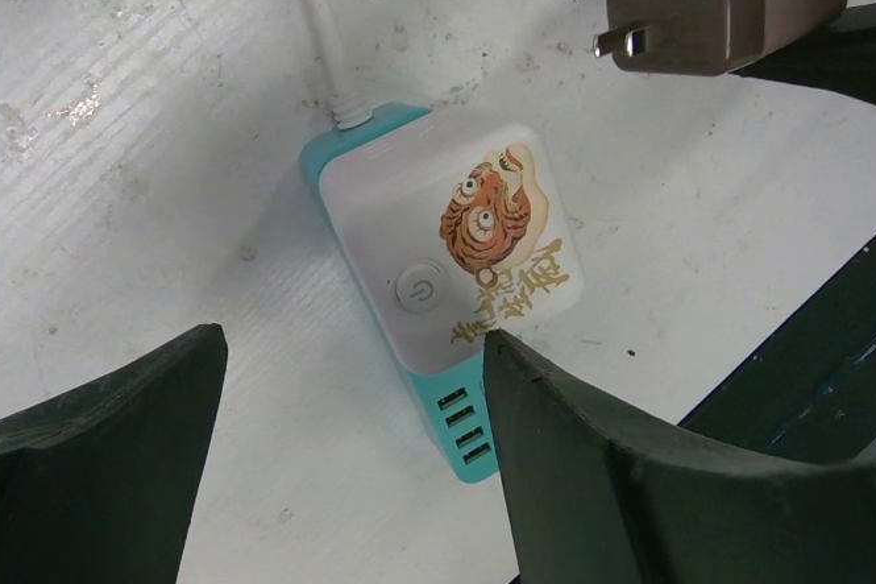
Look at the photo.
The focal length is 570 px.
Would the teal power strip need a longer hook than the plug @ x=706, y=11 to pull it in to the camera? Answer in JSON.
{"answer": "yes"}
When the wrist drifts right in the image from above the plug, is it going away from or toward the teal power strip? Answer in JSON.
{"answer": "away from"}
If you traced a finger across the picture starting from its right side, would it hit the teal power strip after the plug? Answer in JSON.
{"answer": "yes"}
In 'the teal power strip is ___ the camera than the plug', which phrase, closer to or farther from, would make the sentence wrong? Answer in JSON.
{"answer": "closer to"}
Suppose you tipped the photo onto its side so its top edge faced right. Which of the teal power strip or the plug would sit nearer the right edge? Answer in JSON.
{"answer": "the plug"}
